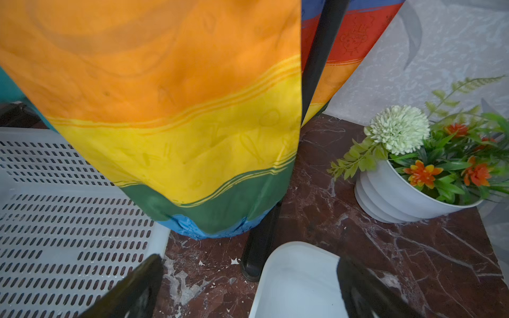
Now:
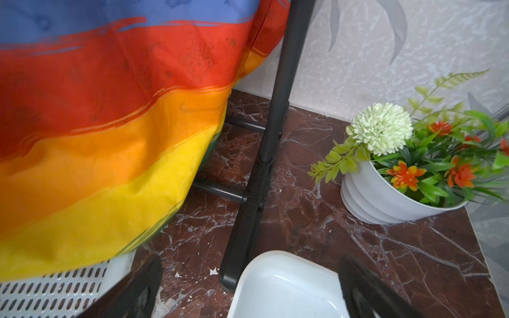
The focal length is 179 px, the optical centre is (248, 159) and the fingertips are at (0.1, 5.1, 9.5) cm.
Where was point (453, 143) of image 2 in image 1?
[468, 144]
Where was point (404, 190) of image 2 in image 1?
[421, 188]
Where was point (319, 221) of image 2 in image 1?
[334, 218]
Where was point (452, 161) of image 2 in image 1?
[469, 161]
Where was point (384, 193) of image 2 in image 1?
[401, 190]
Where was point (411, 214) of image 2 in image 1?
[426, 211]
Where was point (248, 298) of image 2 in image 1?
[270, 287]
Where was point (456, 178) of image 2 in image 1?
[472, 177]
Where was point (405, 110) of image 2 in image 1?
[423, 112]
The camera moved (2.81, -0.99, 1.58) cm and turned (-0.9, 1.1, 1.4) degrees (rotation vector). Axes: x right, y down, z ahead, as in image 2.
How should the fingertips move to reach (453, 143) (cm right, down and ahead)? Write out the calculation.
Match in image 1: (468, 144)
Lens distortion: small
Corrected for the turn = (468, 144) rotated by (0.9, -1.1, -1.4) degrees = (459, 136)
Disparity in y = 136 - 143 = -7 px, too small to triangulate
Depth by eye ≈ 20.0 cm
Right of the camera = (x - centre x) · depth / focal length = (453 - 248) · 20.0 / 179 = 22.9 cm
Down from the camera = (y - centre y) · depth / focal length = (143 - 159) · 20.0 / 179 = -1.8 cm
From the fingertips = (right, down, depth) - fingertips = (22.9, -1.8, 20.0) - (0.1, 5.1, 9.5) = (22.8, -6.9, 10.5) cm
Between the fingers? no
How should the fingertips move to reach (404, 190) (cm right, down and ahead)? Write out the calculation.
Match in image 1: (421, 188)
Lens distortion: small
Corrected for the turn = (421, 188) rotated by (0.9, -1.1, -1.4) degrees = (415, 181)
Disparity in x = 415 - 404 = 11 px
Pixels from centre = 415 - 248 = 167 px
Depth = (focal length · move right - pixels from centre · move ahead) / disparity = (179 · 2.81 - 167 · 1.58) / 11 = (502.99 - 263.86) / 11 = 239.13 / 11 = 21.7 cm
Right of the camera ≈ 19.0 cm
Down from the camera ≈ 3.5 cm
From the fingertips = (right, down, depth) - fingertips = (19.0, 3.5, 21.7) - (0.1, 5.1, 9.5) = (18.9, -1.6, 12.2) cm
Between the fingers? no
